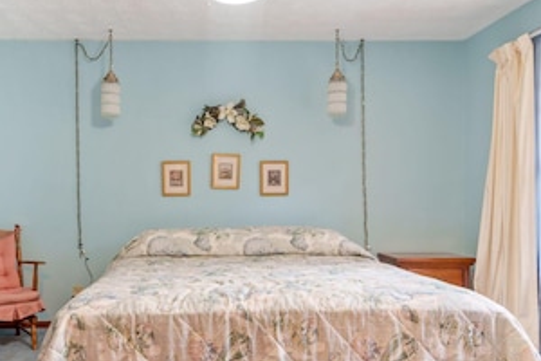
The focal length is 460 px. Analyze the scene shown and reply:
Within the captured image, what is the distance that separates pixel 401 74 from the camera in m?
4.22

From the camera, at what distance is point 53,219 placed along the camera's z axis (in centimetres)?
371

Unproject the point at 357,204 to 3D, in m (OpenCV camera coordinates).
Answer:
(0.72, 0.22, 4.10)

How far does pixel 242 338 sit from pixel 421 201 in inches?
108

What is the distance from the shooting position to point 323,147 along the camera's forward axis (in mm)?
4088

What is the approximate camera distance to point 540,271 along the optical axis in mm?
3210

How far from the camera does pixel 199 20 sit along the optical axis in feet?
11.5

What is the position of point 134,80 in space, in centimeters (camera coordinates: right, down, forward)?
(-118, -84, 385)

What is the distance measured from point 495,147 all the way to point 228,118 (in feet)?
6.70

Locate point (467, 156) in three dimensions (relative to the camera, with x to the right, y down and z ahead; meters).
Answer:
(1.66, -0.19, 4.25)

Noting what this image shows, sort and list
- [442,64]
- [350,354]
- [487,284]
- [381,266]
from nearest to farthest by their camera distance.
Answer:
[350,354] → [381,266] → [487,284] → [442,64]

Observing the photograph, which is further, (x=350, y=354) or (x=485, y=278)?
(x=485, y=278)

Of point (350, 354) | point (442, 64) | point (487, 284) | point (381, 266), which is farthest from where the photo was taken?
point (442, 64)

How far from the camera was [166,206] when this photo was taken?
3848mm

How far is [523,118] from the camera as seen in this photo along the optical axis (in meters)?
3.33

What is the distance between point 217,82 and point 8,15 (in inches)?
65.8

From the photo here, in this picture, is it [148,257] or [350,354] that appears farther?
[148,257]

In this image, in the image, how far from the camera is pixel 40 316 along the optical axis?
3620mm

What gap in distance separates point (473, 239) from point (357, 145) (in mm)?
1246

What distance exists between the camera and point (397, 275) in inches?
103

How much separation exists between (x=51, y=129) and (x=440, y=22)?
10.7ft

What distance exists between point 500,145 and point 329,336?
7.72ft

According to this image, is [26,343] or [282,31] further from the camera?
[282,31]
